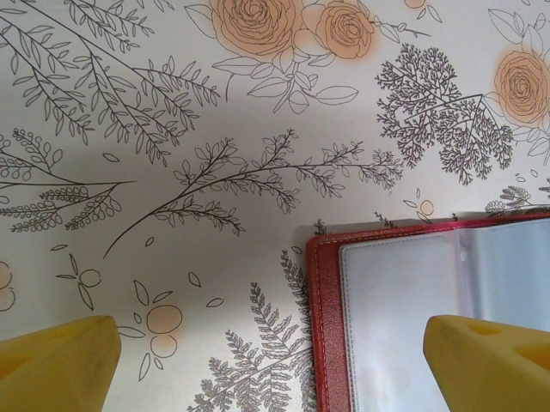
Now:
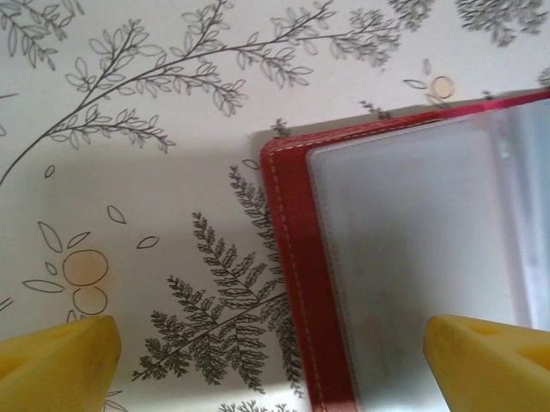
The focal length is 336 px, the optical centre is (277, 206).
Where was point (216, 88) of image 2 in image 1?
[279, 193]
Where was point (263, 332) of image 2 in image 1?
[290, 378]
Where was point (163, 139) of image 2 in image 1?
[237, 226]
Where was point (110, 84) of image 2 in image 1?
[205, 181]
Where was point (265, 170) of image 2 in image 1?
[309, 256]
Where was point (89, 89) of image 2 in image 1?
[189, 183]
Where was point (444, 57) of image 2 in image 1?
[429, 188]
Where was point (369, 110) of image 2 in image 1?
[379, 218]
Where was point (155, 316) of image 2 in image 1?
[211, 361]
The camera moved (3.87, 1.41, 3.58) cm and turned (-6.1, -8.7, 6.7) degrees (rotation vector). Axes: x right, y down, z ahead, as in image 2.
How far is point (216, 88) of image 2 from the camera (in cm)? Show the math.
Same point in image 1: (279, 193)
Lens distortion: small
Corrected for the turn = (279, 193) rotated by (6.1, 8.7, -6.7) degrees = (327, 153)
Shift in x = 327 - 216 = 111 px
Pixels from centre = 327 - 277 = 50 px
Depth = (focal length · move right - pixels from centre · move ahead) / shift = (336 · 3.87 - 50 · 3.58) / 111 = (1300.32 - 179) / 111 = 1121.32 / 111 = 10.1 cm
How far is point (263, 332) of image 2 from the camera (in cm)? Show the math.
Same point in image 1: (290, 378)
Lens distortion: small
Corrected for the turn = (290, 378) rotated by (6.1, 8.7, -6.7) degrees = (358, 333)
Shift in x = 358 - 263 = 95 px
Pixels from centre = 358 - 277 = 81 px
Depth = (focal length · move right - pixels from centre · move ahead) / shift = (336 · 3.87 - 81 · 3.58) / 95 = (1300.32 - 289.98) / 95 = 1010.34 / 95 = 10.6 cm
